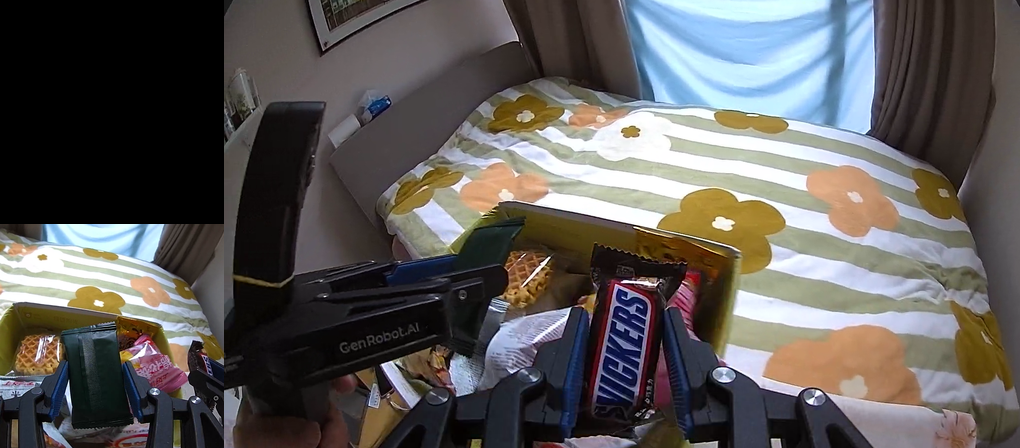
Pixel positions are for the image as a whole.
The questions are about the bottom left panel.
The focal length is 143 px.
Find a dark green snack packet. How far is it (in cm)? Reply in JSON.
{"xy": [96, 383], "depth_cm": 10.0}
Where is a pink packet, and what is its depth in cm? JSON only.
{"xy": [154, 369], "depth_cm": 19.3}
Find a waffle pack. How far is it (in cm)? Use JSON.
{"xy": [38, 355], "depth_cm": 21.7}
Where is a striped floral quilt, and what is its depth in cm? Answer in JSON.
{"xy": [72, 279], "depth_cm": 74.7}
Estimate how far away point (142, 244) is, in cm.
109.9
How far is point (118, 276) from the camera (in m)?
0.860
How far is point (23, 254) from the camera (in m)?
0.796
